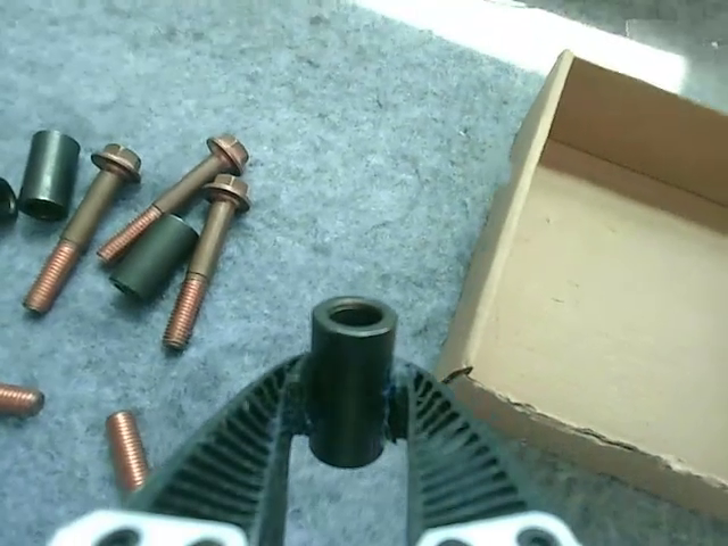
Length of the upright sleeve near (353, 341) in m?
0.038 m
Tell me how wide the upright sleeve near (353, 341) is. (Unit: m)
0.019 m
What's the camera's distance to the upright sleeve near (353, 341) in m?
0.105 m
